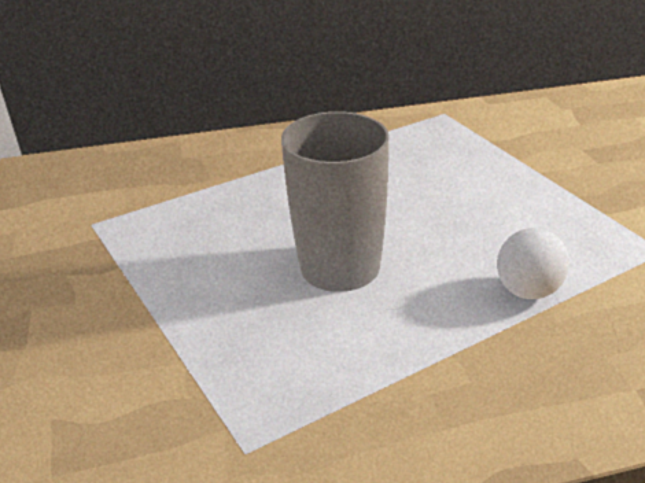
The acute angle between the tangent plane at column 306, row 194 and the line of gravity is 1 degree.
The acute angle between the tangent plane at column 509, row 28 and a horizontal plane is 90 degrees.
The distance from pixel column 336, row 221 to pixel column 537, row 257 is 18.1cm.
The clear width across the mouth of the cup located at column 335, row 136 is 9.0cm.
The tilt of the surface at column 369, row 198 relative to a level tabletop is 88 degrees.
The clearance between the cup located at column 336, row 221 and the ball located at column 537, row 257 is 10.9cm.
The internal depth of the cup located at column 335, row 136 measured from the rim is 14.2cm.
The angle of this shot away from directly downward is 55 degrees.
